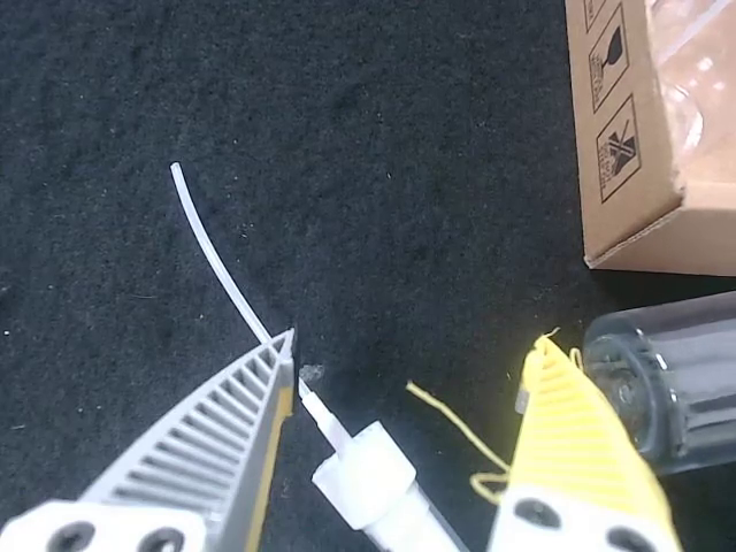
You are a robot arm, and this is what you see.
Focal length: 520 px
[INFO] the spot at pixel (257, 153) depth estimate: 18.3 cm.
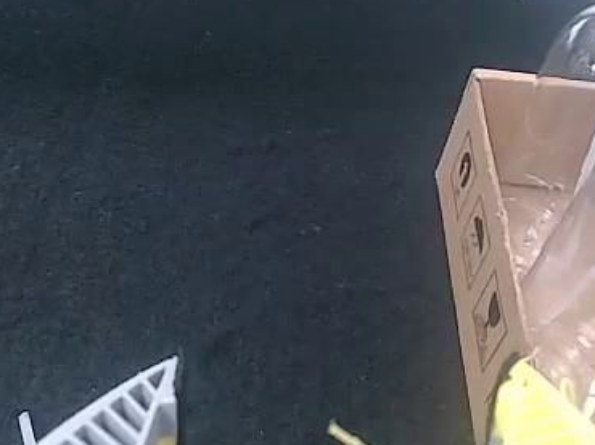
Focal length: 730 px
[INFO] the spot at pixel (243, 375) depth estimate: 23.0 cm.
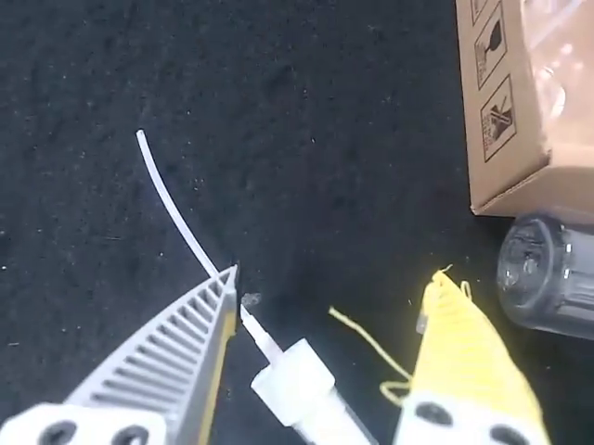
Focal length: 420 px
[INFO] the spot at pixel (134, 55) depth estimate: 19.5 cm.
